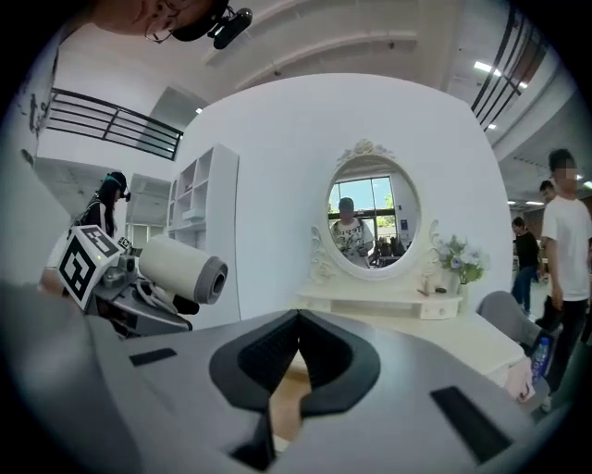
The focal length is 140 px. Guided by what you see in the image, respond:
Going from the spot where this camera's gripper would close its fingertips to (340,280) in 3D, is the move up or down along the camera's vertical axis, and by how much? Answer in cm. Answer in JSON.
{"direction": "down", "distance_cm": 15.4}

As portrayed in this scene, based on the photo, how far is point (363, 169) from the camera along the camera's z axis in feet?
2.081

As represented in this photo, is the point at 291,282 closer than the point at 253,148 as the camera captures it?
Yes

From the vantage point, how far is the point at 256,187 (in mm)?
948

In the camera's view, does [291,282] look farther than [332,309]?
Yes

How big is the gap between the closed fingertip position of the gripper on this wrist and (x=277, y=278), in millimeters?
785

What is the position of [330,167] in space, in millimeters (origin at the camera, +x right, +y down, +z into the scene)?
(179, -398, 714)

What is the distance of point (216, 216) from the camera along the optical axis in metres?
0.915

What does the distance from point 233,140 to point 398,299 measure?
5.602 ft

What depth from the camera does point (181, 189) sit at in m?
1.146

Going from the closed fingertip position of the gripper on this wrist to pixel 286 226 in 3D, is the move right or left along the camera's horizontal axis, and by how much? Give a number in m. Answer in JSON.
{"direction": "left", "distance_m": 0.066}

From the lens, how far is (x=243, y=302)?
0.989 meters

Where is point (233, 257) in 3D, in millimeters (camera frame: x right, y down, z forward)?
(-509, 149, 1032)

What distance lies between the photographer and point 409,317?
1.548ft

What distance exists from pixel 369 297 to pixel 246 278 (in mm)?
815

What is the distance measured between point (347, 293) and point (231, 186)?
1095 mm

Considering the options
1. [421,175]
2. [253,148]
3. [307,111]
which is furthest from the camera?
[253,148]

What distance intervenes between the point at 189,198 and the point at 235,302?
1022 millimetres

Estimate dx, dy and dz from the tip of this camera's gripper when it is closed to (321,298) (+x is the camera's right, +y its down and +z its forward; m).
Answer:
(0.110, 0.216, 0.490)

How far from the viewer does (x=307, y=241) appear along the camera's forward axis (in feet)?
2.508

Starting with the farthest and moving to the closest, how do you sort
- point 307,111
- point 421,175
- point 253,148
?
point 253,148 → point 307,111 → point 421,175

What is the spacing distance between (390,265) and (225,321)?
119.1 centimetres

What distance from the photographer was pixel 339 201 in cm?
68.9

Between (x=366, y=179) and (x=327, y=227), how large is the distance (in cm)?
32.0

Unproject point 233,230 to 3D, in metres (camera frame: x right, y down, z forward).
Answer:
(-0.510, -0.069, 1.037)

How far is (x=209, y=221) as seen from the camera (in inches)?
34.07
